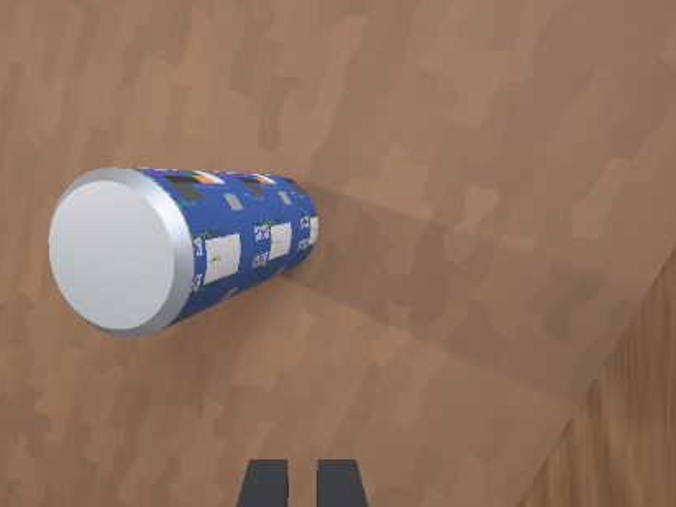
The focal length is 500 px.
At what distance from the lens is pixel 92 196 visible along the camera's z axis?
0.14 m

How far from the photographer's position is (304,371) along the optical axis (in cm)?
28.3

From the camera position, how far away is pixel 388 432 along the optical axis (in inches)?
10.81

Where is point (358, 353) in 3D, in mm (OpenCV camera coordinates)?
(11, 55, 273)

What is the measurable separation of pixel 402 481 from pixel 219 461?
11.4 cm

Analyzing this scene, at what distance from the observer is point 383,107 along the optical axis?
0.830 feet

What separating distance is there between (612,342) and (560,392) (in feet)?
0.11

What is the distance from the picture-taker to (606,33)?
22.6cm

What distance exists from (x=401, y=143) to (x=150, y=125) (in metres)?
0.14

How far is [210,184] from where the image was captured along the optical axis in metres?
0.17

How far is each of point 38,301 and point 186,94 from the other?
0.17 metres

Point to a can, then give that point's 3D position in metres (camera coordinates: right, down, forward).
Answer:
(173, 242), at (-0.047, -0.003, 0.141)

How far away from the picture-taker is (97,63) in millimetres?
290

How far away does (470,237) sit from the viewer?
0.25m

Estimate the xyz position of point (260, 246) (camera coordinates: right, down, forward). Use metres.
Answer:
(-0.030, -0.003, 0.191)
